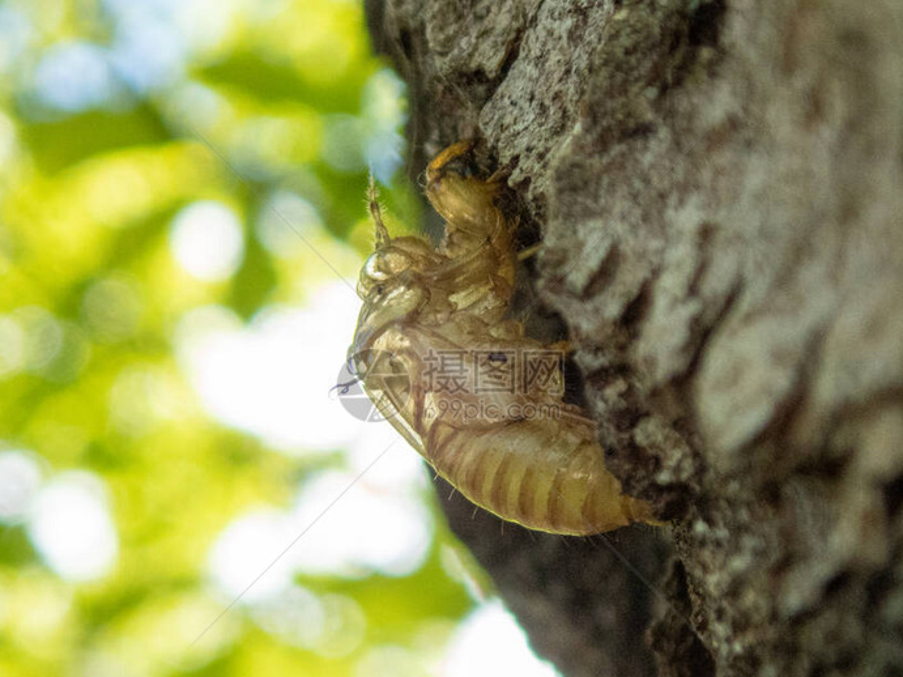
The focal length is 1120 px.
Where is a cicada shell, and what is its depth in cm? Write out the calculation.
Pixel: (478, 366)
Opposite edges: (373, 190), (561, 531)
Size in pixels = sqrt((561 - 373)^2 + (531 - 190)^2) = 389 px
Physical size: about 2.6 cm
Distance = focal length * physical size / size in pixels = 1120 * 2.6 / 389 = 7.5 cm
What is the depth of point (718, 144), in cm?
5.0
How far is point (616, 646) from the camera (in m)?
0.079
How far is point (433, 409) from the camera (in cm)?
7.6
